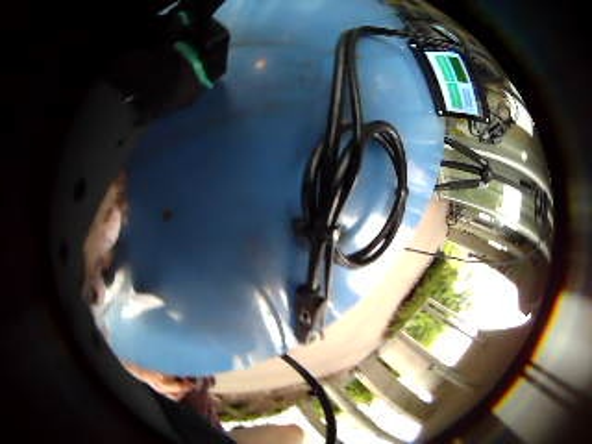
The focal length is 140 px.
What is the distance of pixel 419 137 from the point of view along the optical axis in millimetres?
108
